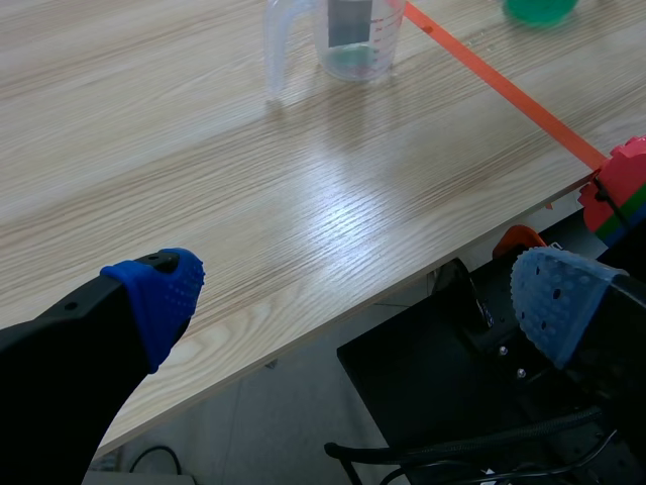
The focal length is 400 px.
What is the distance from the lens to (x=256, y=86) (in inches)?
15.11

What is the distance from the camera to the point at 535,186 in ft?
1.029

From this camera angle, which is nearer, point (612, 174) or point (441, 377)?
point (612, 174)

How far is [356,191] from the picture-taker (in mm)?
317

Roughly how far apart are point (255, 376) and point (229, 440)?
0.489ft

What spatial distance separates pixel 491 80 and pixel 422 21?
0.113 meters

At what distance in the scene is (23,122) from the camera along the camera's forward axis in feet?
1.215

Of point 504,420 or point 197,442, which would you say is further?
point 197,442

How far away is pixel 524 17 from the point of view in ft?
1.373

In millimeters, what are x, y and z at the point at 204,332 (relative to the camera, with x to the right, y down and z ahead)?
(-81, 55, 264)

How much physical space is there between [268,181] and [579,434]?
40.9cm

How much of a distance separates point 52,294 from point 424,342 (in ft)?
1.272

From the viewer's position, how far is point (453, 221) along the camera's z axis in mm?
300

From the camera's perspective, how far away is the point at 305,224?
0.995ft

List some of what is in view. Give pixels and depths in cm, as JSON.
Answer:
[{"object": "cup", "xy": [348, 40], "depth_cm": 34.4}]

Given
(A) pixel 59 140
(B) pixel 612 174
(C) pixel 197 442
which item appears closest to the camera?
(B) pixel 612 174

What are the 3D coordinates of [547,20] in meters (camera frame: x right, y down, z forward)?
(0.233, -0.243, 0.413)

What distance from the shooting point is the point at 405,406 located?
0.462 meters
